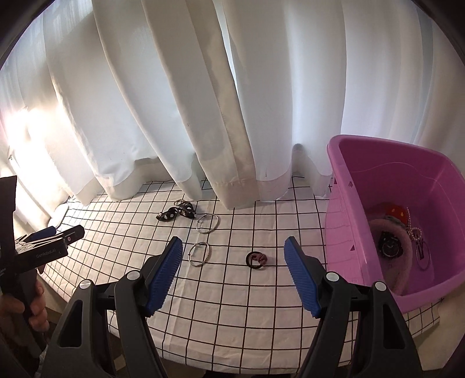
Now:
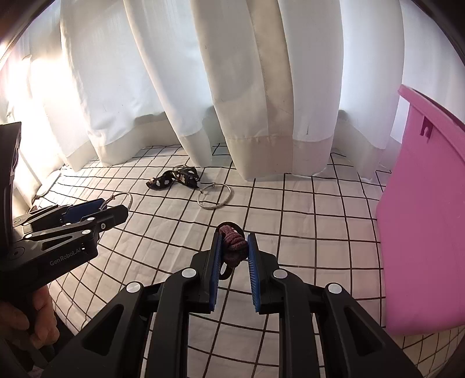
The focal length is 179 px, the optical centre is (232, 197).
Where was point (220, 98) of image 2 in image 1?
[202, 158]
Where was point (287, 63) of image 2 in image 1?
[245, 134]
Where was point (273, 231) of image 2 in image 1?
[247, 245]
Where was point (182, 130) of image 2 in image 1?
[178, 178]
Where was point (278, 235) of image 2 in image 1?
[251, 247]
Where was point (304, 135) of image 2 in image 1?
[264, 177]
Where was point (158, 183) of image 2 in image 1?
[166, 216]
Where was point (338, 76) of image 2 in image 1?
[286, 130]
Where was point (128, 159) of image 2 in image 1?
[134, 195]
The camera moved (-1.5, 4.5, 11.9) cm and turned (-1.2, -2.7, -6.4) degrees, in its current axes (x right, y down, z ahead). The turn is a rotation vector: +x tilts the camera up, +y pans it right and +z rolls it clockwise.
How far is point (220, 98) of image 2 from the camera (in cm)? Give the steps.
Same point in image 1: (202, 158)
Lens distortion: too large to triangulate
Estimated depth ≈ 20.7 cm
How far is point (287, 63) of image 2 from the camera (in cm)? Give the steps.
Same point in image 1: (245, 134)
Lens distortion: too large to triangulate
Estimated depth ≈ 14.8 cm
